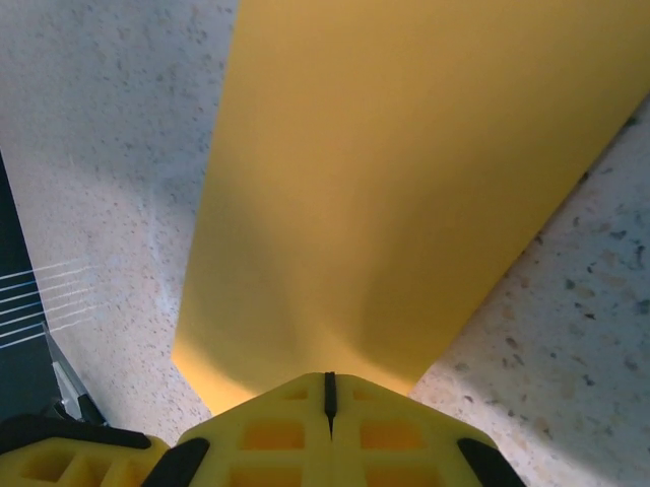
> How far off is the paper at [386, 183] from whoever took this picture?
Estimated at 9.4 cm.
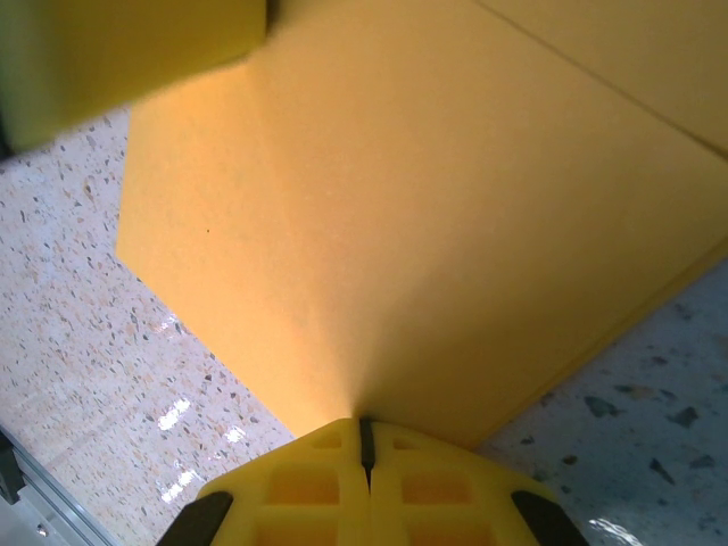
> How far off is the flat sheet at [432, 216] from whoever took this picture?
Estimated at 6.5 cm.
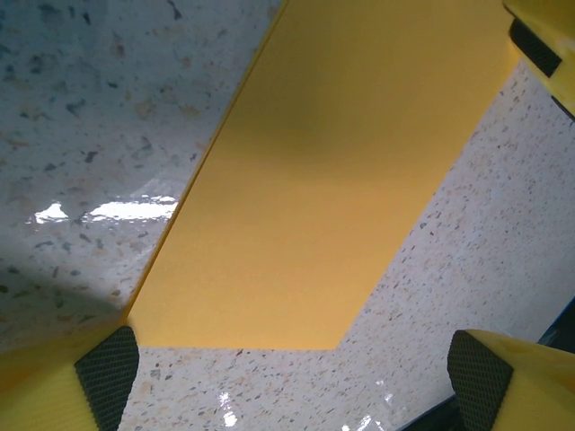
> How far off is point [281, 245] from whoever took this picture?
Estimated at 11.2 cm.
